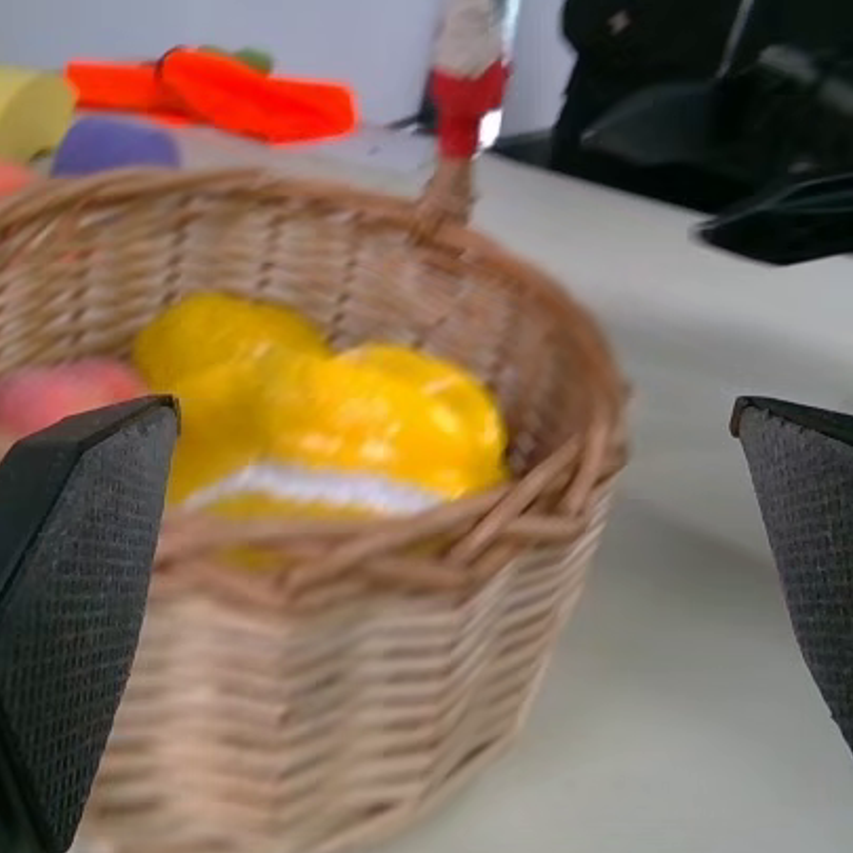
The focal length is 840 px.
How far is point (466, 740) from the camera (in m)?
0.195
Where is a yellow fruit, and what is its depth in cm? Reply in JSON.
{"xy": [207, 331], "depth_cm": 28.9}
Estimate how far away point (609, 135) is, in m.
0.287
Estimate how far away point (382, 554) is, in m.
0.149
